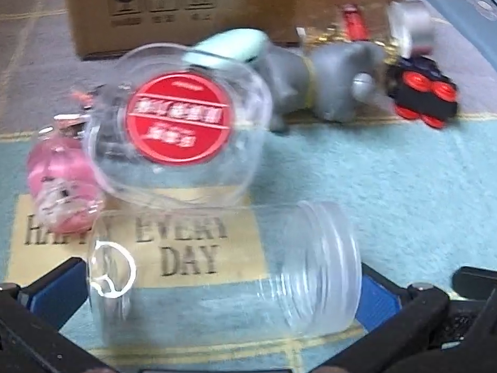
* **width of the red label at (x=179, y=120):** 4.4 cm.
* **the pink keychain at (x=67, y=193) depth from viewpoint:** 16.3 cm.
